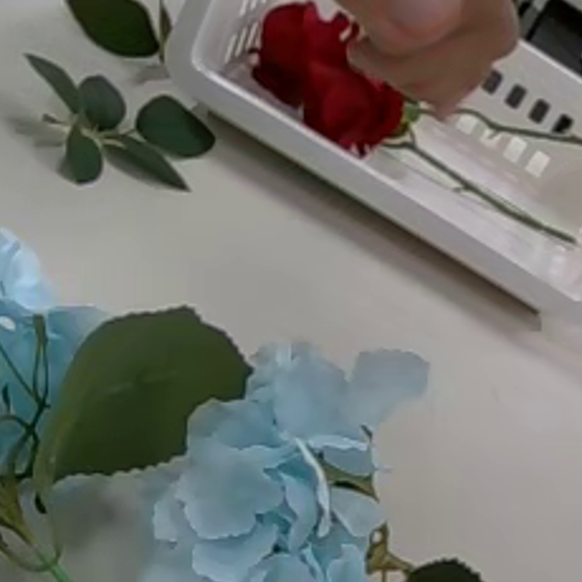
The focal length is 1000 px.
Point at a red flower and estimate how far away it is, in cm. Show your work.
Location: (304, 59)
Opposite edges: (266, 17), (396, 133)
Apparent span = √((396 − 266)² + (133 − 17)²) = 174 px
Physical span ≈ 13.3 cm
Distance = focal length × physical span / apparent span = 1000 × 13.3 / 174 = 76.4 cm
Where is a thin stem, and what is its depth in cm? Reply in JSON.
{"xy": [61, 578], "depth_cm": 37.1}
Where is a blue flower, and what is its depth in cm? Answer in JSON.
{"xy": [259, 578], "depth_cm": 35.5}
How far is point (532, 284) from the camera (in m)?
0.704
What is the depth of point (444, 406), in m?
0.598
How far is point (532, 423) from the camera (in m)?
0.634
